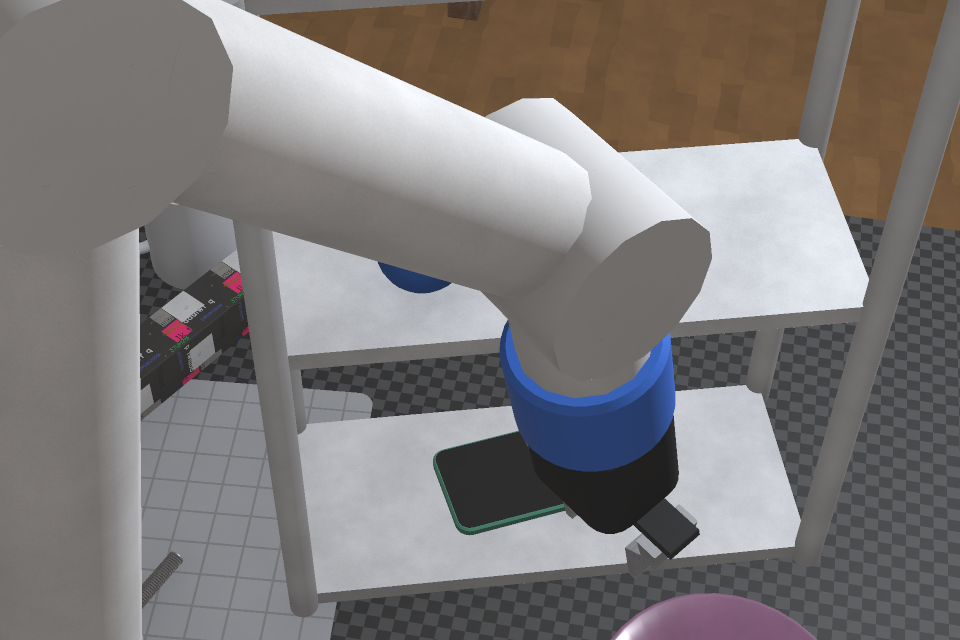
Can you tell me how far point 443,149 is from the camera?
19.61 inches

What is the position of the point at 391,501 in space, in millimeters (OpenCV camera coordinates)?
(-66, 135, 1169)

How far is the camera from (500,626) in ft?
3.657

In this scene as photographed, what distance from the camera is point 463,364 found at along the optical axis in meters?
1.277

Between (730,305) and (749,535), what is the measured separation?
264 millimetres

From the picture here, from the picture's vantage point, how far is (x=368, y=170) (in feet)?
1.544

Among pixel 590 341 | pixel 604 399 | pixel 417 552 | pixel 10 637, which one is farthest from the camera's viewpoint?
pixel 417 552

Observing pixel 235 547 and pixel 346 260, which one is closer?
pixel 346 260

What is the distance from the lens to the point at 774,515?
3.819 ft

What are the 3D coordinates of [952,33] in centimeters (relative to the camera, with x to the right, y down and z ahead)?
(23.8, -14.4, 79.2)

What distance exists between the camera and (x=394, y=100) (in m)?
0.484

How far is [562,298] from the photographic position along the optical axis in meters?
0.563

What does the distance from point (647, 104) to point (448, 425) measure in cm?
140.9

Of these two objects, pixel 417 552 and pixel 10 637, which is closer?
pixel 10 637

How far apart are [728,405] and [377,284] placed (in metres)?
0.385

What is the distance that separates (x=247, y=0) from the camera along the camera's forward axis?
0.733 m

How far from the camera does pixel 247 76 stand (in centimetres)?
42.6

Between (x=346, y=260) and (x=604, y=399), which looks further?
(x=346, y=260)

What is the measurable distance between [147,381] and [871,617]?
0.569 metres

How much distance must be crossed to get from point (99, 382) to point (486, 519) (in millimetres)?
714

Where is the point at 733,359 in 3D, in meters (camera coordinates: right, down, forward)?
(0.207, 0.032, 1.284)

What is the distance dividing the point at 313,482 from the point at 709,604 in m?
0.306

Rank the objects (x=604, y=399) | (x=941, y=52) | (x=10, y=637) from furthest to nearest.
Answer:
(x=941, y=52) → (x=604, y=399) → (x=10, y=637)
